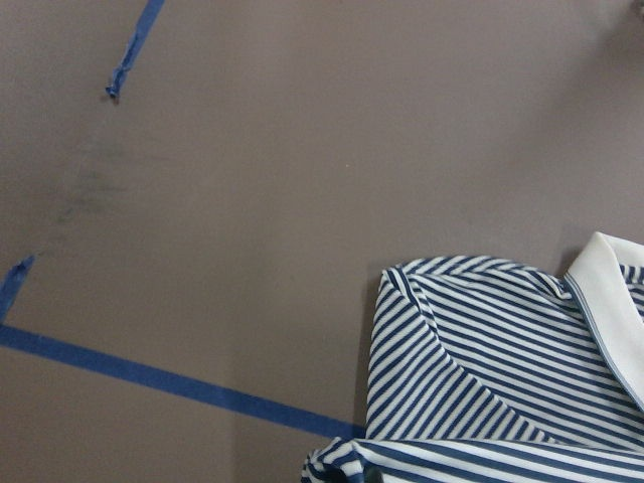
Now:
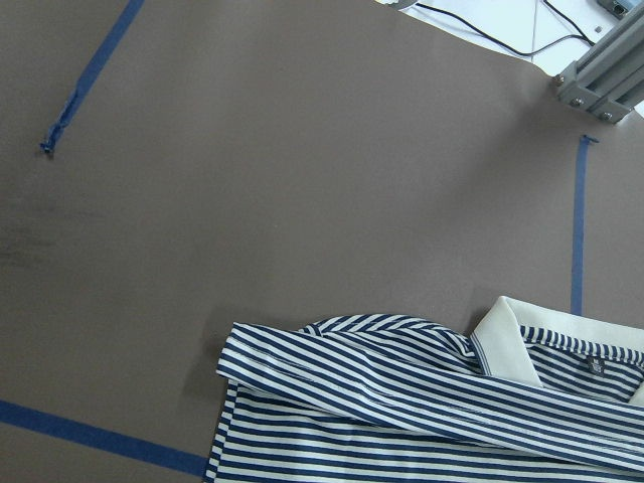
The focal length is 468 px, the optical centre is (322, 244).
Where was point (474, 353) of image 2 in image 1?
[571, 295]
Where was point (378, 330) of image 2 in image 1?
[463, 273]
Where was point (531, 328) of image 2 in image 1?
[631, 267]
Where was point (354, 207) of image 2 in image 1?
[430, 144]
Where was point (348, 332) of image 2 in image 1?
[432, 275]
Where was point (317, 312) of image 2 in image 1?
[396, 254]
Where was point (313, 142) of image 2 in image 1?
[382, 77]
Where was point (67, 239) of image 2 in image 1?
[139, 184]
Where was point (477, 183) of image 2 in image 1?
[560, 116]
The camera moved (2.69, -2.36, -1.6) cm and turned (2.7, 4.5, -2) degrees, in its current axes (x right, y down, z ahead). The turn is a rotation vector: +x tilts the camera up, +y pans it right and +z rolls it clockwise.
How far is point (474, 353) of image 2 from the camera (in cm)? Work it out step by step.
Same point in image 1: (571, 295)
Lens distortion: small
With the camera's turn undone = (571, 295) rotated by (-2.7, -4.5, 2) degrees = (525, 323)
Parallax in x = 525 - 474 = 51 px
Pixels from centre = 525 - 322 = 203 px
Depth = (focal length * move right - pixels from centre * move ahead) / parallax = (468 * 2.69 - 203 * (-1.6)) / 51 = (1258.92 - (-324.8)) / 51 = 1583.72 / 51 = 31.1 cm
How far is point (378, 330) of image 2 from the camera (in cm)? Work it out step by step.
Same point in image 1: (463, 273)
Lens distortion: small
With the camera's turn undone = (463, 273) rotated by (-2.7, -4.5, 2) degrees = (423, 299)
Parallax in x = 423 - 378 = 45 px
Pixels from centre = 423 - 322 = 101 px
Depth = (focal length * move right - pixels from centre * move ahead) / parallax = (468 * 2.69 - 101 * (-1.6)) / 45 = (1258.92 - (-161.6)) / 45 = 1420.52 / 45 = 31.6 cm
